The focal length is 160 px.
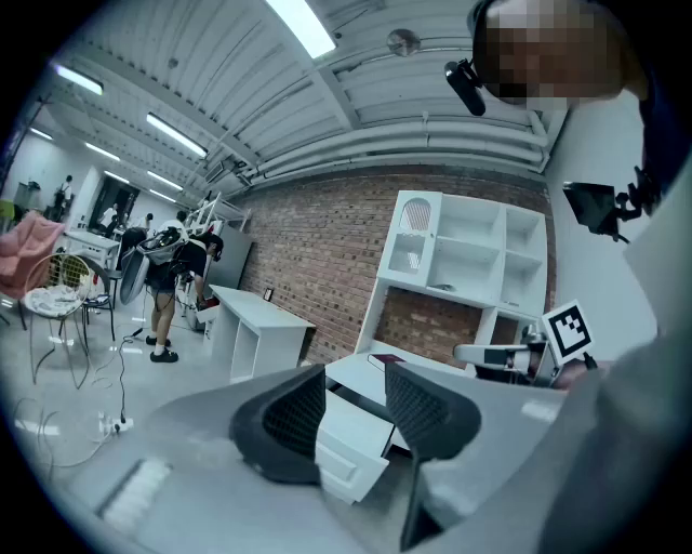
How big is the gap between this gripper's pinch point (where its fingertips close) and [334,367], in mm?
710

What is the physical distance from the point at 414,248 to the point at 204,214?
3.702 m

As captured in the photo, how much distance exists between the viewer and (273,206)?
218.5 centimetres

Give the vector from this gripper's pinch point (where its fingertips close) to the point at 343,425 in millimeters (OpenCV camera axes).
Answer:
(-37, 567, 448)

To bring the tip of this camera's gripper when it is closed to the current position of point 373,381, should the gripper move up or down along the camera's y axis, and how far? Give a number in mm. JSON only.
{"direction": "down", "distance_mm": 410}

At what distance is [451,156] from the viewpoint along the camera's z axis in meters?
1.078

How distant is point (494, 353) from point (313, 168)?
2.256 meters

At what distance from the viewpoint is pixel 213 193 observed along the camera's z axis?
298.6cm

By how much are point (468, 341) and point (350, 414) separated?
0.884m

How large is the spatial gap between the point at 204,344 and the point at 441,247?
2424 mm

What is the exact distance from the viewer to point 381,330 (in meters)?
1.205

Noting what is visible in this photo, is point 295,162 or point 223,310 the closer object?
point 223,310

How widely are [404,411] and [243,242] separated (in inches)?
99.17

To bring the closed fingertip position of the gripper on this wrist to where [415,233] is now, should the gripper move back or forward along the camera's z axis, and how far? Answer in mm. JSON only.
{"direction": "forward", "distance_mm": 815}

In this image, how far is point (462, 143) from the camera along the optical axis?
2.962ft

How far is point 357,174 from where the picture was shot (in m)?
1.631

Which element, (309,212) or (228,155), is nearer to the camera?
(309,212)

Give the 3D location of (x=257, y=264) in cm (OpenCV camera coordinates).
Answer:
(-124.3, -20.7, 202.7)

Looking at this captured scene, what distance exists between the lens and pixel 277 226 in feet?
6.608

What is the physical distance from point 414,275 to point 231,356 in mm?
1906

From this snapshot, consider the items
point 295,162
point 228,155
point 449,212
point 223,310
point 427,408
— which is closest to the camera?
point 427,408

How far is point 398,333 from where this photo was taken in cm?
114.8

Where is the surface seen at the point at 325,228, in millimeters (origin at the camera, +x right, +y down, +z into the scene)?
(-249, -529, 1636)

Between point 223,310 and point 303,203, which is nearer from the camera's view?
point 223,310

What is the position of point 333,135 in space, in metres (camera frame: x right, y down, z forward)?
(-0.201, -1.752, 1.600)

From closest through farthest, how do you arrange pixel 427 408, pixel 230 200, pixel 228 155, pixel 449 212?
pixel 427 408, pixel 449 212, pixel 228 155, pixel 230 200

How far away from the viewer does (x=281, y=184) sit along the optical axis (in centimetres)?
224.5
